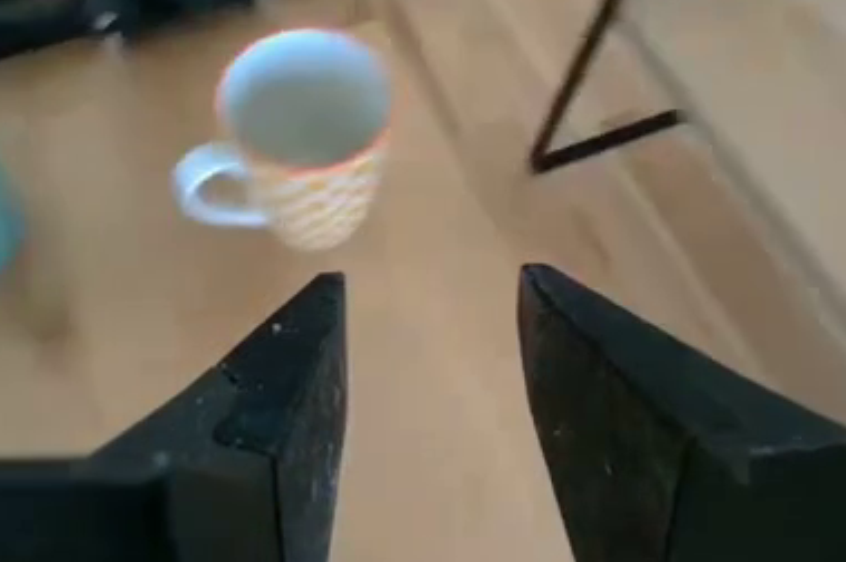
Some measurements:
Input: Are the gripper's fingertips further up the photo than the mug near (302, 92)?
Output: No.
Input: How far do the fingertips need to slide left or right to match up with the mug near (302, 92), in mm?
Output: 36 mm to the left to line up with the mug near (302, 92).
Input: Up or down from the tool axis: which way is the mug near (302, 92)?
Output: For pointing at the mug near (302, 92), the required vertical shift in the gripper's frame is down.
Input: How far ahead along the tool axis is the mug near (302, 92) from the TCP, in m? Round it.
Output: Something like 0.26 m.
